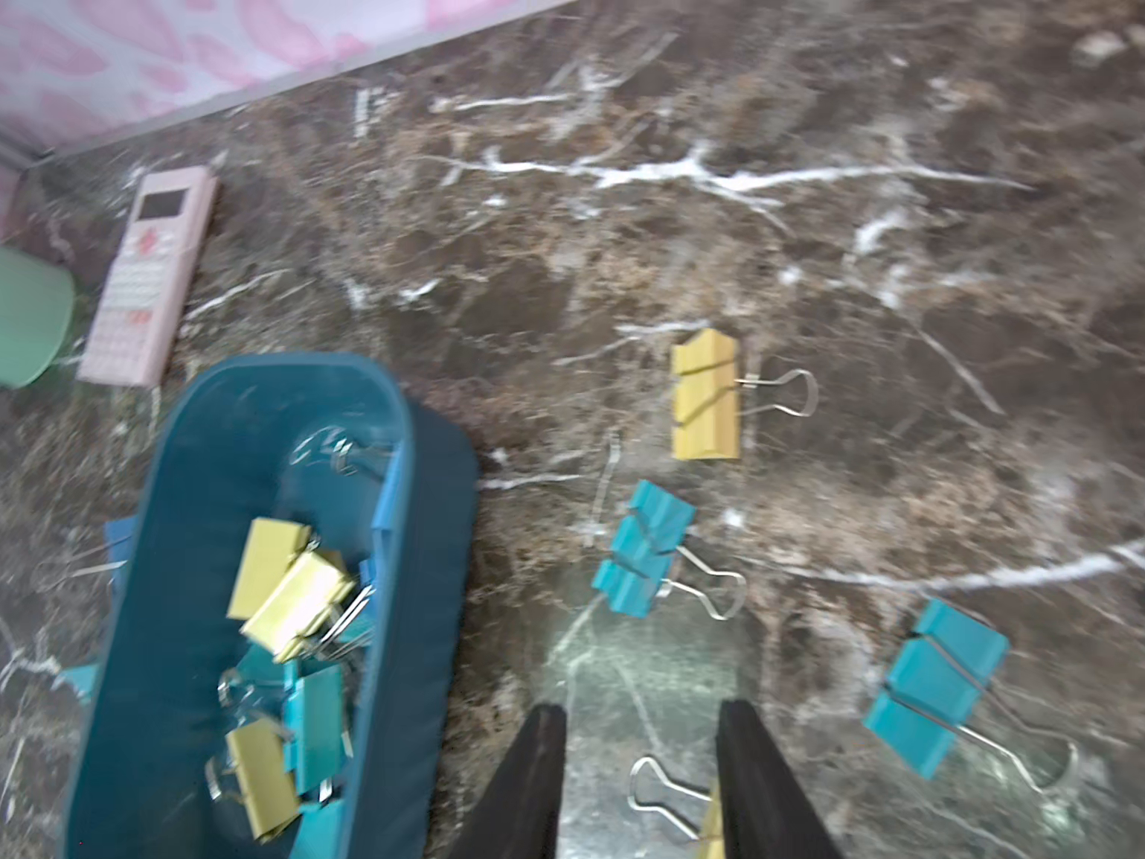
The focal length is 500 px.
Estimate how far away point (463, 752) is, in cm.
23.9
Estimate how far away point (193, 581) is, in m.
0.263
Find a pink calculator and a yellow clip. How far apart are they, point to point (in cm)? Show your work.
Pink calculator: pixel (149, 277), depth: about 37.6 cm
Yellow clip: pixel (254, 742), depth: about 25.7 cm
Offset in the image plane: about 31.1 cm
Depth offset = 37.6 - 25.7 = 11.9 cm
Straight-line distance = sqrt(offset in the image plane^2 + depth offset^2) = sqrt(31.1^2 + 11.9^2) = 33.3 cm
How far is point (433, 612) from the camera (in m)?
0.218
